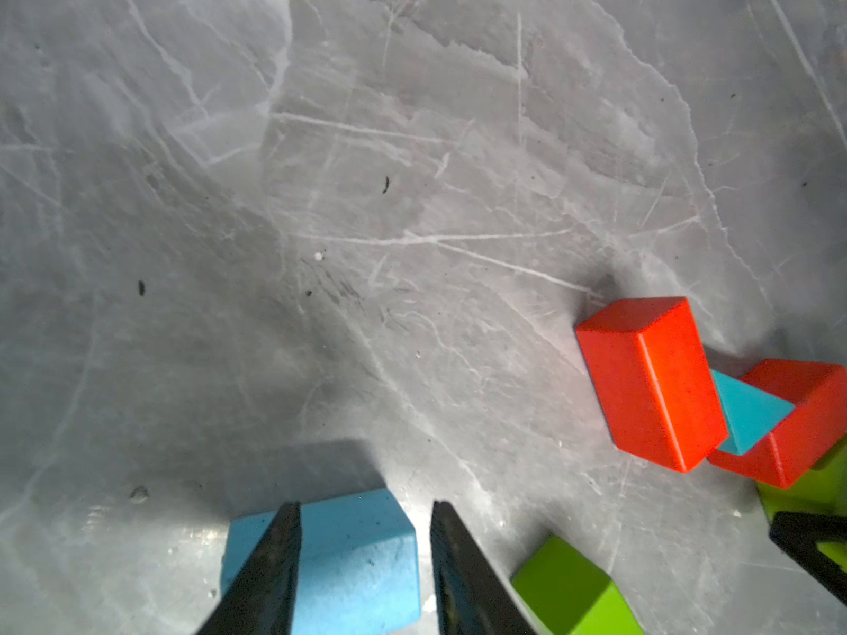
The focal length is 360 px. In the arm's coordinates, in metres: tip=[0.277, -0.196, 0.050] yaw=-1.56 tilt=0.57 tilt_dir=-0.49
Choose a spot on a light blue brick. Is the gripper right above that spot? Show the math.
Light blue brick: pixel (358, 583)
Where the gripper would land: (347, 465)
Gap right in the picture ≈ -0.004 m
Gap up in the picture ≈ -0.018 m
Picture right, in the arm's axes = (cos(yaw), sin(yaw)) = (cos(-1.56), sin(-1.56)) = (0.011, -1.000)
Picture up, in the arm's axes = (-sin(yaw), cos(yaw)) = (1.000, 0.011)
Move = gap right × picture right + gap up × picture up = -0.004 × (0.011, -1.000) + (-0.018) × (1.000, 0.011) = (-0.018, 0.004) m
Goal = tip + move = (0.277, -0.196) + (-0.018, 0.004) = (0.259, -0.192) m
Distance to move = √((-0.018)² + 0.004²) = 0.018 m
Lined up (within 0.02 m)? 0.018 < 0.02, so yes
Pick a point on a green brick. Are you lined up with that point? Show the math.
Green brick: pixel (566, 589)
Where the gripper would land: (347, 465)
Gap right in the picture ≈ 0.082 m
Gap up in the picture ≈ -0.046 m
Picture right, in the arm's axes = (cos(yaw), sin(yaw)) = (cos(-1.56), sin(-1.56)) = (0.011, -1.000)
Picture up, in the arm's axes = (-sin(yaw), cos(yaw)) = (1.000, 0.011)
Move = gap right × picture right + gap up × picture up = 0.082 × (0.011, -1.000) + (-0.046) × (1.000, 0.011) = (-0.045, -0.083) m
Goal = tip + move = (0.277, -0.196) + (-0.045, -0.083) = (0.232, -0.279) m
Distance to move = √((-0.045)² + (-0.083)²) = 0.094 m
Lined up (within 0.02 m)? 0.094 ≥ 0.02, so no
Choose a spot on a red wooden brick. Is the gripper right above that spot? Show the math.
Red wooden brick: pixel (640, 345)
Where the gripper would land: (347, 465)
Gap right in the picture ≈ 0.105 m
Gap up in the picture ≈ 0.042 m
Picture right, in the arm's axes = (cos(yaw), sin(yaw)) = (cos(-1.56), sin(-1.56)) = (0.011, -1.000)
Picture up, in the arm's axes = (-sin(yaw), cos(yaw)) = (1.000, 0.011)
Move = gap right × picture right + gap up × picture up = 0.105 × (0.011, -1.000) + 0.042 × (1.000, 0.011) = (0.043, -0.105) m
Goal = tip + move = (0.277, -0.196) + (0.043, -0.105) = (0.320, -0.301) m
Distance to move = √(0.043² + (-0.105)²) = 0.113 m
Lined up (within 0.02 m)? 0.113 ≥ 0.02, so no
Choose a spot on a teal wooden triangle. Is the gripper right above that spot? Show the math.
Teal wooden triangle: pixel (754, 411)
Where the gripper would land: (347, 465)
Gap right in the picture ≈ 0.167 m
Gap up in the picture ≈ 0.015 m
Picture right, in the arm's axes = (cos(yaw), sin(yaw)) = (cos(-1.56), sin(-1.56)) = (0.011, -1.000)
Picture up, in the arm's axes = (-sin(yaw), cos(yaw)) = (1.000, 0.011)
Move = gap right × picture right + gap up × picture up = 0.167 × (0.011, -1.000) + 0.015 × (1.000, 0.011) = (0.017, -0.167) m
Goal = tip + move = (0.277, -0.196) + (0.017, -0.167) = (0.294, -0.363) m
Distance to move = √(0.017² + (-0.167)²) = 0.168 m
Lined up (within 0.02 m)? 0.168 ≥ 0.02, so no
